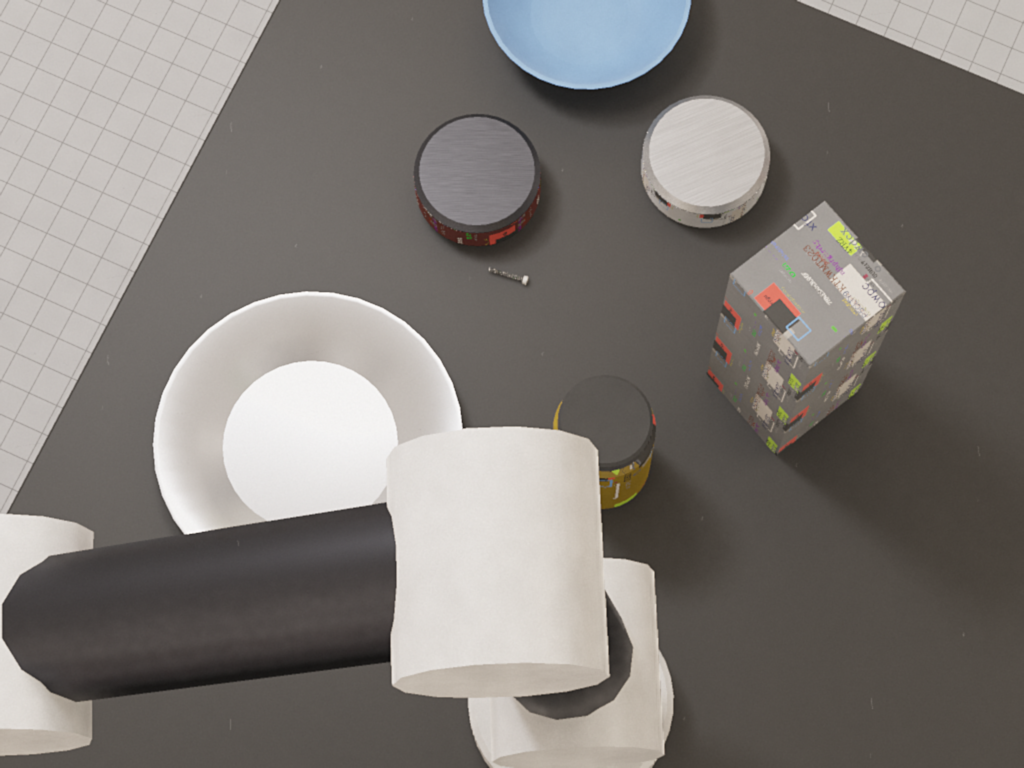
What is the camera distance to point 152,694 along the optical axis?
5.065ft

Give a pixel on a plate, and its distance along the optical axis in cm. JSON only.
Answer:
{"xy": [294, 411], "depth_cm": 159.1}

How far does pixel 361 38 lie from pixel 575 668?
2.356 feet

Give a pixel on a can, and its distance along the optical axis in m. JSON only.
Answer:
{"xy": [477, 179], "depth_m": 1.602}

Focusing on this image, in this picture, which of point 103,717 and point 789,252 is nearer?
point 789,252

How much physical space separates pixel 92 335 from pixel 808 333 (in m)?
1.077

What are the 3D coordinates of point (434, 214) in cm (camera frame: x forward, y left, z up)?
(159.8, 5.1, 11.3)

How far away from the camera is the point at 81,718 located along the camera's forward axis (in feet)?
3.923

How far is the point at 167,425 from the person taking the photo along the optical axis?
1.575 metres

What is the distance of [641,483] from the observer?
1554 millimetres

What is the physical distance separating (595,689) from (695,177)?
1.466ft

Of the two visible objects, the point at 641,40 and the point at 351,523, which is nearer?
the point at 351,523

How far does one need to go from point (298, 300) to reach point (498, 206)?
14.7 cm

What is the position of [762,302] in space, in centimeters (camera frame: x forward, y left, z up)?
(139.3, -14.5, 4.7)

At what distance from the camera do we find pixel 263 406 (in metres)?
1.592

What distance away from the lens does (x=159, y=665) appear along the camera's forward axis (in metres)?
1.147

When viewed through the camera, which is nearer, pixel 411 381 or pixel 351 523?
pixel 351 523

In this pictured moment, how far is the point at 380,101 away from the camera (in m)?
1.656

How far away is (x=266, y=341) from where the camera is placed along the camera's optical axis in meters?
1.597
